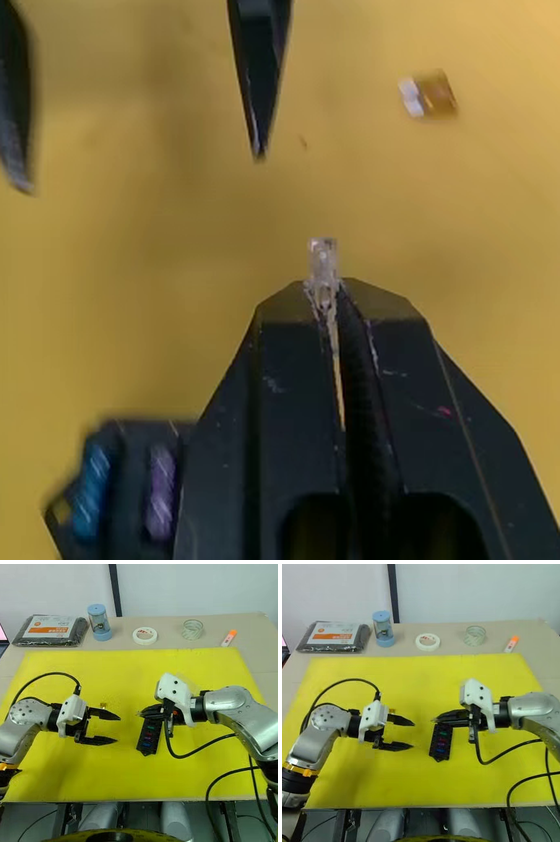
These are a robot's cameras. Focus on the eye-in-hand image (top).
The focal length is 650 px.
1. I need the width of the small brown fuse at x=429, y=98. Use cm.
Around 2.1 centimetres across.
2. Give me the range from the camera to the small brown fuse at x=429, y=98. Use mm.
Around 252 millimetres.
